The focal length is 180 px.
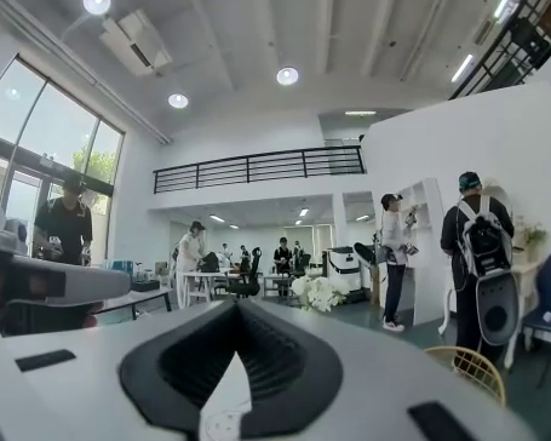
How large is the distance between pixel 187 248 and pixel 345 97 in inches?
231.71

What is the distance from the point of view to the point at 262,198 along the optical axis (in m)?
4.500

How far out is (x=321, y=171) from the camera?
465.1 centimetres

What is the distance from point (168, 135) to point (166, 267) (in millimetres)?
4547

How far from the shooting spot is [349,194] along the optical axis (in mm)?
4422

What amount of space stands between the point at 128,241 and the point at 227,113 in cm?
479.5

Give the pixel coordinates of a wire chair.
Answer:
(468, 367)

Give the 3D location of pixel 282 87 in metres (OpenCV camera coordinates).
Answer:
(0.383, -4.129, 4.994)

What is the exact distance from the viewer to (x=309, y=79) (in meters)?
4.945

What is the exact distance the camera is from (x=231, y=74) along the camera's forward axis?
4.443m

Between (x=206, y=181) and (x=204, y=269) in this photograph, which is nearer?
(x=204, y=269)

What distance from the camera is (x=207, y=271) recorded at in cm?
280.4

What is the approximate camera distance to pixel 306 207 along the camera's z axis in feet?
18.198

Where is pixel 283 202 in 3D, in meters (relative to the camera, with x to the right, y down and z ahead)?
(0.234, -0.471, 4.936)

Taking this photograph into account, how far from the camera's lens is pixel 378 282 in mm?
3039

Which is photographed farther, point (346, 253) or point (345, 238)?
point (345, 238)

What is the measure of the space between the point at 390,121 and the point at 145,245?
6.552 metres
